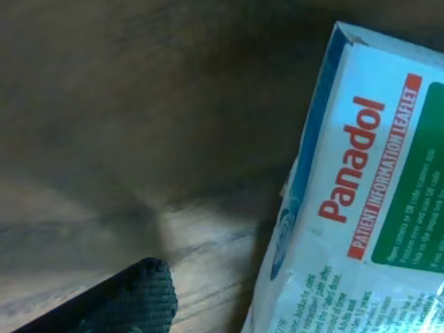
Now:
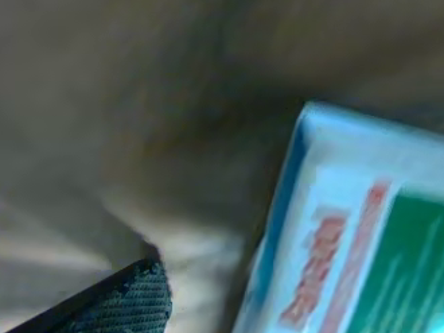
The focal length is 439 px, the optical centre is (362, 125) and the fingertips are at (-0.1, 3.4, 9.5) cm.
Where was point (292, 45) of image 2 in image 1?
out of view
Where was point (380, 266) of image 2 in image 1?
[416, 156]
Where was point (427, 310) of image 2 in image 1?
out of view
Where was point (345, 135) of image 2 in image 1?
[377, 41]
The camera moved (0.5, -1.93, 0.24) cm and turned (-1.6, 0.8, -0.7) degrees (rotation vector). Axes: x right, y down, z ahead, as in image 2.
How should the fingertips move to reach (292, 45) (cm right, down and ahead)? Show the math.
Same point in image 1: out of view, so can't triangulate
Estimated depth: about 8.2 cm
Right of the camera = (x - centre x) * depth / focal length = (292 - 362) * 8.2 / 439 = -1.3 cm
Down from the camera = (y - centre y) * depth / focal length = (45 - 125) * 8.2 / 439 = -1.5 cm
From the fingertips = (right, down, depth) - fingertips = (-1.3, -1.5, 8.2) - (-0.1, 3.4, 9.5) = (-1.2, -4.9, -1.3) cm
Between the fingers? no
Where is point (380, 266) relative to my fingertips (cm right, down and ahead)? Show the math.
Same point in image 1: (416, 156)
Lens distortion: small
Without the rotation = (416, 156) rotated by (1.6, -0.8, 0.7) degrees = (409, 144)
Parallax in y = 144 - 266 = -122 px
Pixels from centre = 144 - 125 = 19 px
Depth = (focal length * move down - pixels from centre * move ahead) / parallax = (439 * (-1.93) - 19 * 0.24) / (-122) = (-847.27 - 4.56) / (-122) = -851.83 / (-122) = 7.0 cm
Right of the camera = (x - centre x) * depth / focal length = (380 - 362) * 7.0 / 439 = 0.3 cm
Down from the camera = (y - centre y) * depth / focal length = (266 - 125) * 7.0 / 439 = 2.2 cm
From the fingertips = (right, down, depth) - fingertips = (0.3, 2.2, 7.0) - (-0.1, 3.4, 9.5) = (0.4, -1.2, -2.5) cm
Between the fingers? no
